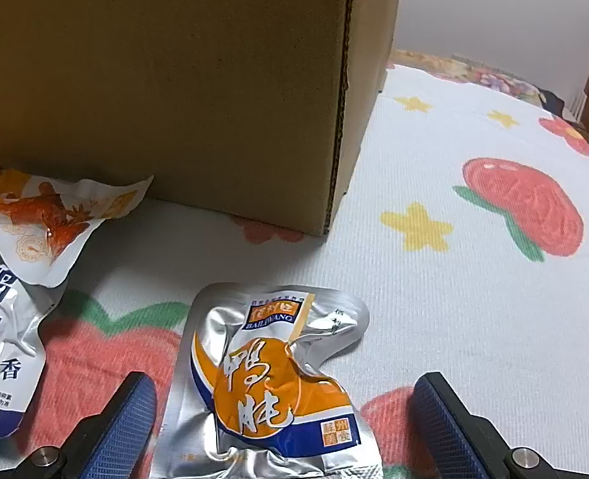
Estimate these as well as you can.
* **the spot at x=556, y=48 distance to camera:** 58.2 inches
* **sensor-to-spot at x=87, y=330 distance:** 5.0 inches
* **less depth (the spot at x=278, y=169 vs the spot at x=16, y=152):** the spot at x=278, y=169
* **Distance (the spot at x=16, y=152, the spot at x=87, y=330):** 5.1 inches
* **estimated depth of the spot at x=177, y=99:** 5.0 inches
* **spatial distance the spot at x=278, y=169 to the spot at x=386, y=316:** 2.6 inches
